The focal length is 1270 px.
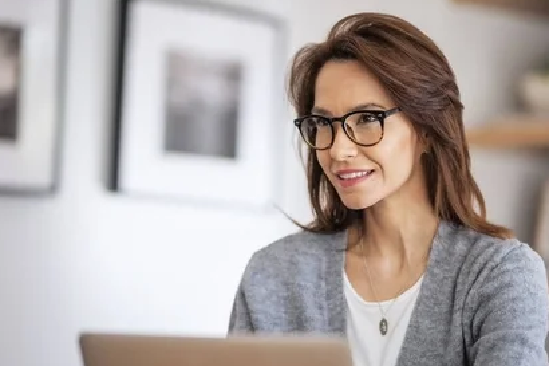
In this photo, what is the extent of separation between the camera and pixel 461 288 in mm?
1946

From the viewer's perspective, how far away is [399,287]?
2053 millimetres

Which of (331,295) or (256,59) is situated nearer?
(331,295)

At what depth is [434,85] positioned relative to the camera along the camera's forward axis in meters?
2.01

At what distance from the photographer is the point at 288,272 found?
6.98 feet

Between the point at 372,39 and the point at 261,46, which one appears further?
the point at 261,46

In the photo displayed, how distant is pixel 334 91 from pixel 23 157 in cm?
139

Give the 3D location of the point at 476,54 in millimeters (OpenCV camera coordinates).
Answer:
(630, -402, 3988)

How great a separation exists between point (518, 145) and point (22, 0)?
1559 millimetres

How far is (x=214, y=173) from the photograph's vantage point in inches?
139

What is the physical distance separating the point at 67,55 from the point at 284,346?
2.20 metres

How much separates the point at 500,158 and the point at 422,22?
19.9 inches

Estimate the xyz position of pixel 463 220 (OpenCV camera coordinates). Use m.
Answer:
(0.30, 0.06, 2.04)

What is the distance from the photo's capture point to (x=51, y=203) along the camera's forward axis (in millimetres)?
3266

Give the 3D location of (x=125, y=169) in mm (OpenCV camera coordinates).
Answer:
(-393, -35, 3356)

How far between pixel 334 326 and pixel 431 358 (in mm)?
193

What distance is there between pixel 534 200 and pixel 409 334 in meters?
2.22

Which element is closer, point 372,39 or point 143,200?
point 372,39

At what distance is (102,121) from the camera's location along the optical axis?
3.36 meters

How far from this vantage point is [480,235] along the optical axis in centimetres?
202

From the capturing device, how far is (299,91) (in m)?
2.20
